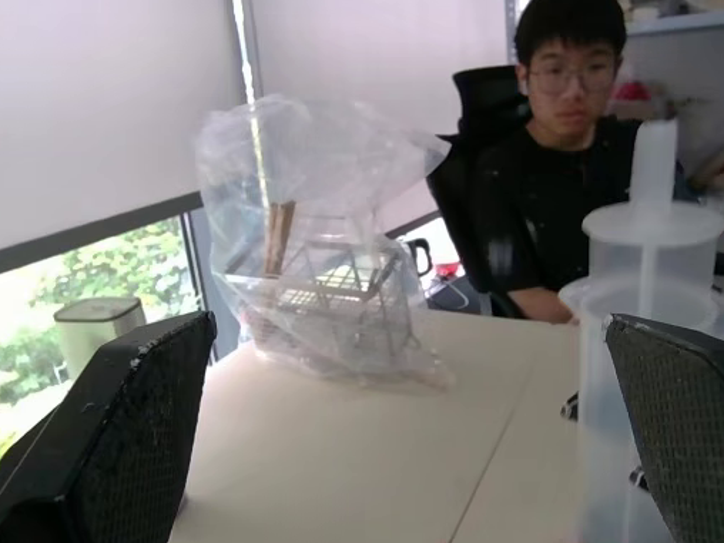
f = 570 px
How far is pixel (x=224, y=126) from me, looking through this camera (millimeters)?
563 mm.
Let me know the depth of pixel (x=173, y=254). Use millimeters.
1089 mm.
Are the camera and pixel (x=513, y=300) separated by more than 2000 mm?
Nope.
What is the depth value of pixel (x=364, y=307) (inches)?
22.9 in.
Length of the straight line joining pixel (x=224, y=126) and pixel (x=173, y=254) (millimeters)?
584 mm.
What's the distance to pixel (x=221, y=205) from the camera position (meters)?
0.584 m.
